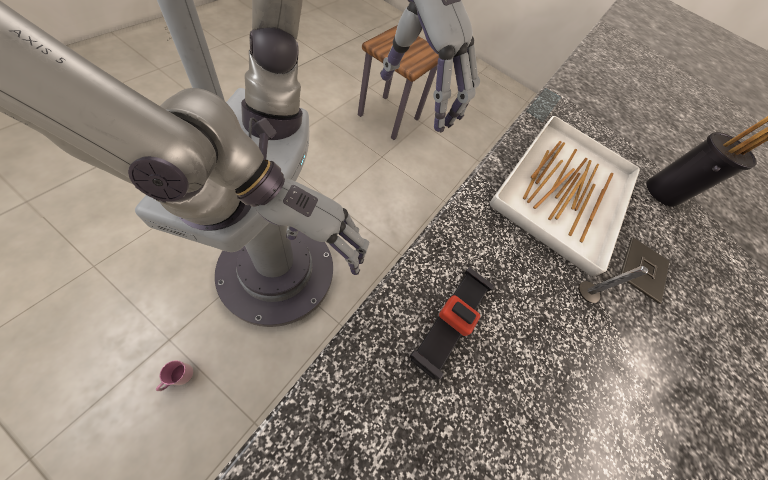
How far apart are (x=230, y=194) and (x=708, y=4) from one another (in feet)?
9.647

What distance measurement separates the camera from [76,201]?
4.726 ft

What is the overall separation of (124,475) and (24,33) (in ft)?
4.655

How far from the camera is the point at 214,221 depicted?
0.627 metres

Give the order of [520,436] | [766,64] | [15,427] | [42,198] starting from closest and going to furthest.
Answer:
[520,436]
[15,427]
[42,198]
[766,64]

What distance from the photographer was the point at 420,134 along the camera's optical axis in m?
2.142

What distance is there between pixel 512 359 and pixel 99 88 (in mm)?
640

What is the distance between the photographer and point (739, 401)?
1.910 ft

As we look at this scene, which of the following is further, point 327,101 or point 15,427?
point 327,101

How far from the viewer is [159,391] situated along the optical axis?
1.154 meters

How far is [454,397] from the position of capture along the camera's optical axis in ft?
1.594

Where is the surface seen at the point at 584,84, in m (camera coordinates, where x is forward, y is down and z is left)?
(1.065, -0.559, -0.721)

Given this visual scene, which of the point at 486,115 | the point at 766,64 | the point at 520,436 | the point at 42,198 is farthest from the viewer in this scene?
the point at 486,115

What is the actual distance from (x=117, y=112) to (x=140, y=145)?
2.7 cm

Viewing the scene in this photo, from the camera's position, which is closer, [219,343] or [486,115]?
[219,343]

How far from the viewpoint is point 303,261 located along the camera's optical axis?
1.370 meters

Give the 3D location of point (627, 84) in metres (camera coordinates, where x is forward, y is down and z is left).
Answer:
(1.128, -0.593, -0.929)

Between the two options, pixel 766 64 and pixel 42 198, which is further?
pixel 766 64

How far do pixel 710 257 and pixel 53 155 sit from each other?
8.876 ft

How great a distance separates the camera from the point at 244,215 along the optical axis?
679mm

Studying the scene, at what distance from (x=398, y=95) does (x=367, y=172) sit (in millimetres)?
847

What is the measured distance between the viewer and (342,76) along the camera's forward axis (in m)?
2.285

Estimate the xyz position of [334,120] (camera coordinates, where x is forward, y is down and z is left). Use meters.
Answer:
(2.042, -0.824, 0.342)
